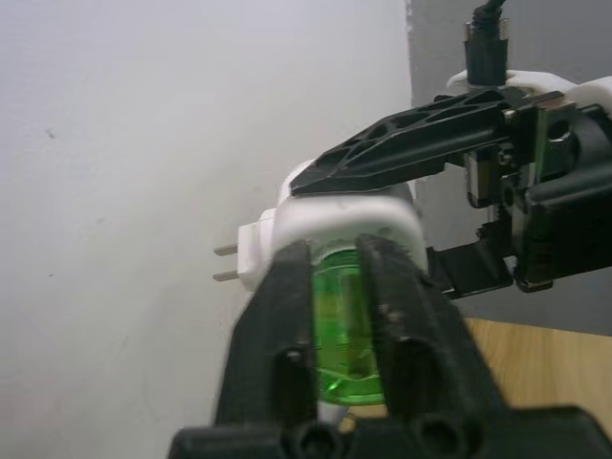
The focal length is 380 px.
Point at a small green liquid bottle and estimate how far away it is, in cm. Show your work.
Pixel: (349, 382)
Opposite edges: (328, 257), (352, 405)
Size in the image = √((352 − 328)² + (405 − 257)²) = 150 px
Real size ≈ 4.5 cm
Distance from the camera = focal length × real size ÷ size in the image = 380 × 4.5 ÷ 150 = 11.4 cm
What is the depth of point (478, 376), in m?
0.065
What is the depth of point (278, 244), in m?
0.113
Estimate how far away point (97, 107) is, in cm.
26.9
